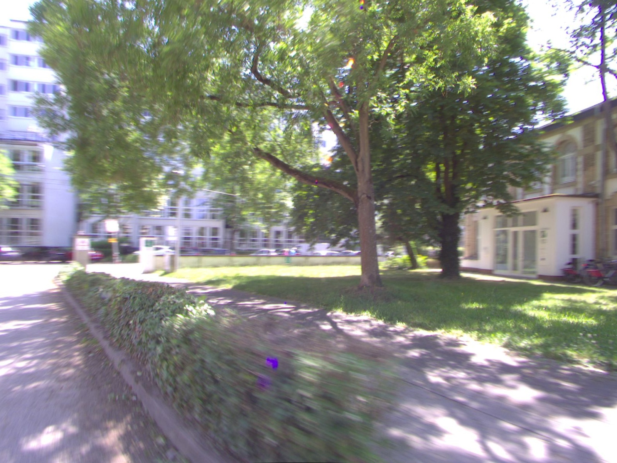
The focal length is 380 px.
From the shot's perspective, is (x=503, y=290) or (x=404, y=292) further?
(x=503, y=290)

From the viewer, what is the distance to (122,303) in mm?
4751

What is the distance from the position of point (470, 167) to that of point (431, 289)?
789 centimetres

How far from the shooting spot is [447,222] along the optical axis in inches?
642

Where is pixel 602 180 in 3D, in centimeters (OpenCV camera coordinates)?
(1312, -219, 1734)

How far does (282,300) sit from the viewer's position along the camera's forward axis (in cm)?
902

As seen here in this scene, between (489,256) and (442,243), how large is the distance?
7.38 metres

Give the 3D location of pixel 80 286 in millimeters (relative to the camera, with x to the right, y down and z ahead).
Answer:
(-5485, 1261, 8928)

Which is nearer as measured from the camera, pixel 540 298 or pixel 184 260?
pixel 540 298

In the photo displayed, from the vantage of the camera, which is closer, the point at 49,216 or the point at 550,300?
the point at 550,300

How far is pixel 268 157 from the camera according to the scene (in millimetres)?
11668

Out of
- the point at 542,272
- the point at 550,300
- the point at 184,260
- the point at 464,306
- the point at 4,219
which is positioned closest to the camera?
the point at 464,306

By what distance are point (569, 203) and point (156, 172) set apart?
18.1 metres

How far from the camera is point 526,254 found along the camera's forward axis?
862 inches

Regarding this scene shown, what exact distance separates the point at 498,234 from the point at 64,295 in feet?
72.3

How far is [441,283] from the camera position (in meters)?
13.5

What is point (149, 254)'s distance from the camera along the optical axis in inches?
768

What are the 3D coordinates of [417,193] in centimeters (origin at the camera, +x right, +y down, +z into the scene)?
(397, -131, 1400)

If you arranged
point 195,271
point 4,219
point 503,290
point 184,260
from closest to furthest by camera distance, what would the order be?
1. point 503,290
2. point 195,271
3. point 184,260
4. point 4,219

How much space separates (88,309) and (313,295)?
5005 millimetres

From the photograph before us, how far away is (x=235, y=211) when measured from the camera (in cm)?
4383

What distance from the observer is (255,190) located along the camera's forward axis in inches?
631

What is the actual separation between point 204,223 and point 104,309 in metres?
46.1
